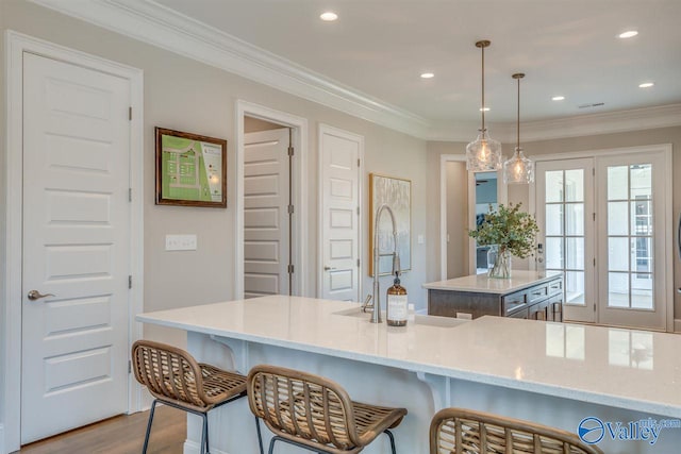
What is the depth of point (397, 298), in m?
1.981
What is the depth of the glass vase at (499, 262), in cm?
418.0
